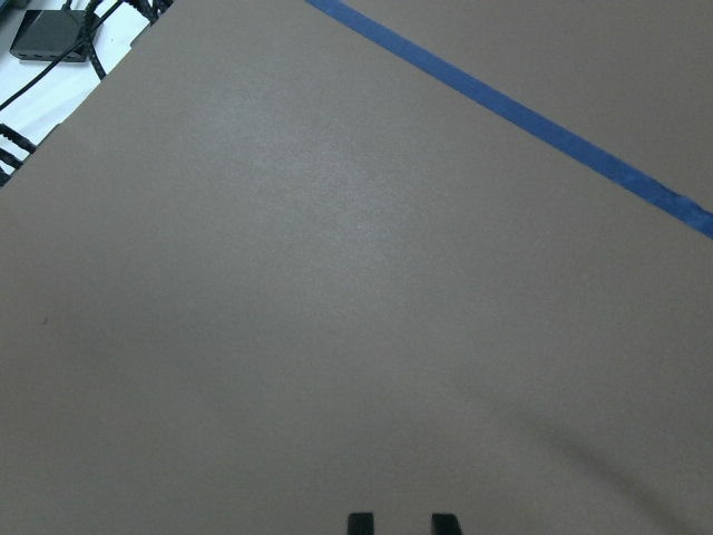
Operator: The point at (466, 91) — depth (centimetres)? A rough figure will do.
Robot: approx. 24 cm
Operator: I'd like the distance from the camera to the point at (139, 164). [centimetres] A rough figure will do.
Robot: approx. 27 cm
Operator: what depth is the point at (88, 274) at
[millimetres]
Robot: approx. 255 mm
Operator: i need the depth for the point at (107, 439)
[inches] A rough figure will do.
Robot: approx. 9 in
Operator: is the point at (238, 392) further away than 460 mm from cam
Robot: no
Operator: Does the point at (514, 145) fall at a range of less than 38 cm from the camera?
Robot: yes
